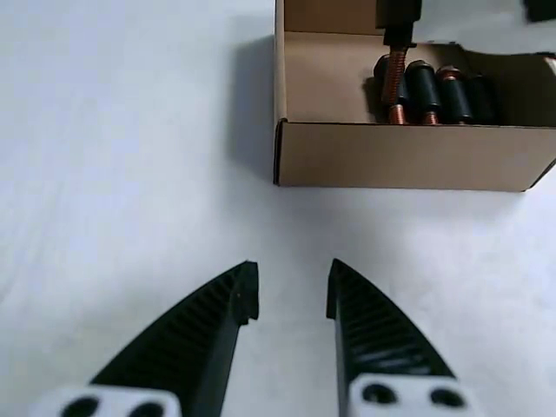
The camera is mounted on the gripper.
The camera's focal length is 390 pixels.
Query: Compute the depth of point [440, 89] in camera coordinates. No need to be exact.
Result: 27 centimetres
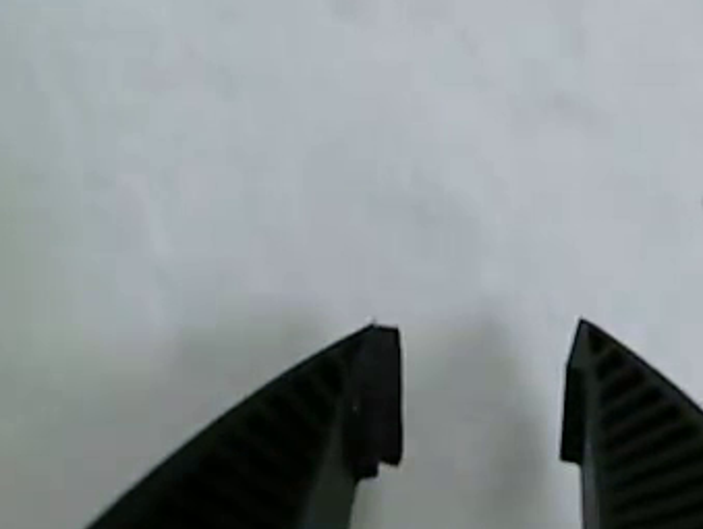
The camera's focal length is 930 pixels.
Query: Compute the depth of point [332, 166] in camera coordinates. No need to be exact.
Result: 15 centimetres
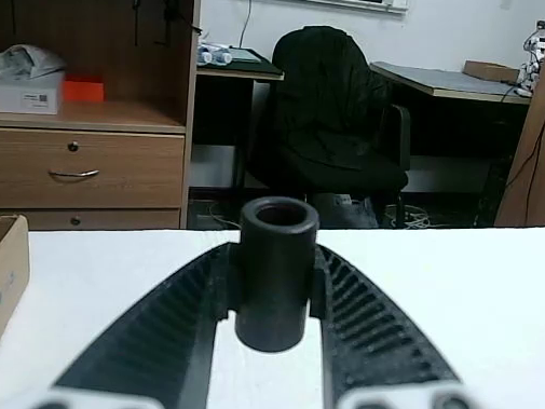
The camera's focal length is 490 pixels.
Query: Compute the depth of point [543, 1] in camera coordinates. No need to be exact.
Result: 219 centimetres
